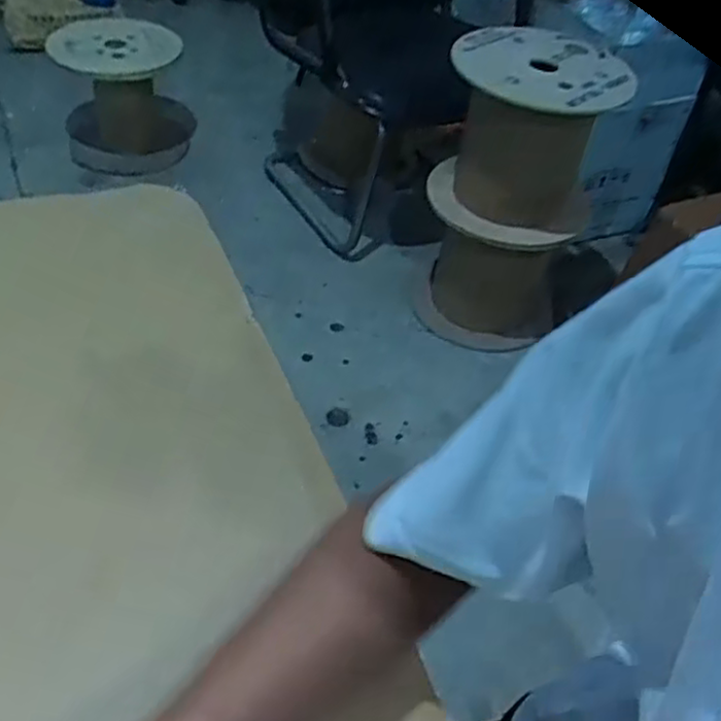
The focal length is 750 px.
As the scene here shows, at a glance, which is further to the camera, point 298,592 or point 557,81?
point 557,81

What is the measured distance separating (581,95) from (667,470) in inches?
47.83

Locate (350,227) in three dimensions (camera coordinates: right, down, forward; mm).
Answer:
(-26, -357, 2016)

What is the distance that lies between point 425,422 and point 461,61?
711 mm

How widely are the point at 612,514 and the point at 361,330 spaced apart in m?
1.465

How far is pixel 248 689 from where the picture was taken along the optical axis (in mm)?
339

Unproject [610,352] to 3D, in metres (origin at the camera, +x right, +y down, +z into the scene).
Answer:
(0.096, -0.003, 0.291)

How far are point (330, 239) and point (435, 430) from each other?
0.643 meters

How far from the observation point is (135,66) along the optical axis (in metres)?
1.928

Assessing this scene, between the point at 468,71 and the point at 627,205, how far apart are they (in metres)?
0.896

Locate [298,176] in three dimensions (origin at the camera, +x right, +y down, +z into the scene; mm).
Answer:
(-166, -489, 2003)

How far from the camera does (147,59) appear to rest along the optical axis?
1956 millimetres

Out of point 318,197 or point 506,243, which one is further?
point 318,197

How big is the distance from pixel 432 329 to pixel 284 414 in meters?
1.253

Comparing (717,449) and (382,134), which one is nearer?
(717,449)

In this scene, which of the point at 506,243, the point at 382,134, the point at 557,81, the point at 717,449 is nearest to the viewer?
the point at 717,449

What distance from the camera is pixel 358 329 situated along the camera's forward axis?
1.758 m

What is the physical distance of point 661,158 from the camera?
6.720 ft

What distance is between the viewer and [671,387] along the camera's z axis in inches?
10.51

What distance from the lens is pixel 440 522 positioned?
0.366m

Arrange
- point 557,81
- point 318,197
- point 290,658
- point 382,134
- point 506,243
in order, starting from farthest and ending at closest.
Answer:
1. point 318,197
2. point 382,134
3. point 506,243
4. point 557,81
5. point 290,658

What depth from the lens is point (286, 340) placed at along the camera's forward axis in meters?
1.740

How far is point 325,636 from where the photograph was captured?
36.2 centimetres
